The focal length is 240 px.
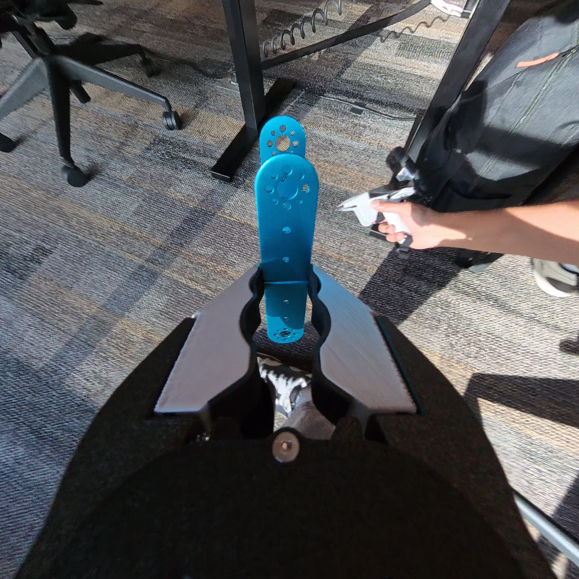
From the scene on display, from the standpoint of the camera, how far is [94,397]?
0.601m

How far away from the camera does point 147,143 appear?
0.923m

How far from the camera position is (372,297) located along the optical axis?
674 mm

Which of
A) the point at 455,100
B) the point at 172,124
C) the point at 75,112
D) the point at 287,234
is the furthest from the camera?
the point at 75,112

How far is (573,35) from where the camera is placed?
0.358 meters

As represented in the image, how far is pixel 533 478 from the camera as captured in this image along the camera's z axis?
1.705 feet

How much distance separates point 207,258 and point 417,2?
1.737m

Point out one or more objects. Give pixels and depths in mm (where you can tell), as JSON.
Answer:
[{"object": "black bag", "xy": [501, 118], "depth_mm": 442}, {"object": "coiled cable", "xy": [300, 26]}, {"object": "black desk leg", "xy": [247, 78], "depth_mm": 747}, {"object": "blue metal bracket", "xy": [285, 219], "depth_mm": 111}, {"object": "patterned carpet", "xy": [109, 250], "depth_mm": 752}]

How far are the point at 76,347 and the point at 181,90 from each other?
108.5 centimetres

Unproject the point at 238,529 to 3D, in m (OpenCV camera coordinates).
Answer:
(-0.009, 0.040, 0.041)

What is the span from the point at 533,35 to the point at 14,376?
1282mm

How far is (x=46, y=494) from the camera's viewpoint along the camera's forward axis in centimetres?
52.6

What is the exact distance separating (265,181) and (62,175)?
1089 mm

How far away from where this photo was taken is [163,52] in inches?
45.25

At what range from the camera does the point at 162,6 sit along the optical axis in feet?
4.292

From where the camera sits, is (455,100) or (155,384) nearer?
(155,384)

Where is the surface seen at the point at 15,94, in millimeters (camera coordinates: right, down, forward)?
(-928, -660, 824)

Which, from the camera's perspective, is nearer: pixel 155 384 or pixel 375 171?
pixel 155 384
